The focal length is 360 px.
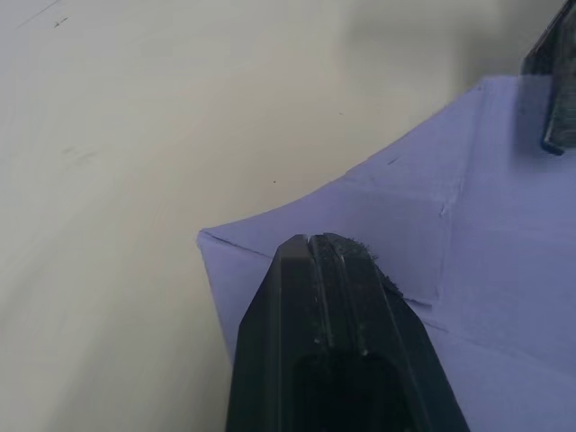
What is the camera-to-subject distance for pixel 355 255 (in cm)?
7.2

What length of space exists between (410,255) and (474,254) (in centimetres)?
1.6

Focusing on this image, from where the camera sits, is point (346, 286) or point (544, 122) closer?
point (346, 286)

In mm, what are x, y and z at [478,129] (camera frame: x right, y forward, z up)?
(56, 103, 25)

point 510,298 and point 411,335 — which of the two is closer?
point 411,335

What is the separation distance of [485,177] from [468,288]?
0.032 metres

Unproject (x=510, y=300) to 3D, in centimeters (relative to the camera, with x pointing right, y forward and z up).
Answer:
(5.3, 8.3, -2.0)

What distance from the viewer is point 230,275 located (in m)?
0.100

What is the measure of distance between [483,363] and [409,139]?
64 millimetres

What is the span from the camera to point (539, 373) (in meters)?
0.077

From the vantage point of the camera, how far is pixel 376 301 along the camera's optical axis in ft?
0.205

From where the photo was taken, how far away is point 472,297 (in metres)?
0.086

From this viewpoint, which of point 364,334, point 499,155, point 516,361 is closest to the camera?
point 364,334

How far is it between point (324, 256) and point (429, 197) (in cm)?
4.1

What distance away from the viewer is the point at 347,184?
10.5 cm

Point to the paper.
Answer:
(504, 271)

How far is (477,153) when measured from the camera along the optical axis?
10.0cm

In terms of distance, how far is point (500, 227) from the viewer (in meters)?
0.092
